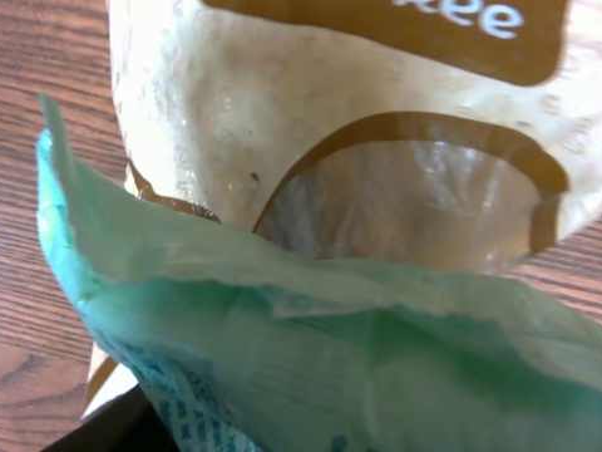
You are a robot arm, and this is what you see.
The spot at (190, 146) appears at a camera distance of 0.12m.
Between the spot at (566, 23) and the spot at (480, 224), the greater distance from the camera belongs to the spot at (480, 224).
The spot at (374, 162) appears at a camera distance of 0.12m.
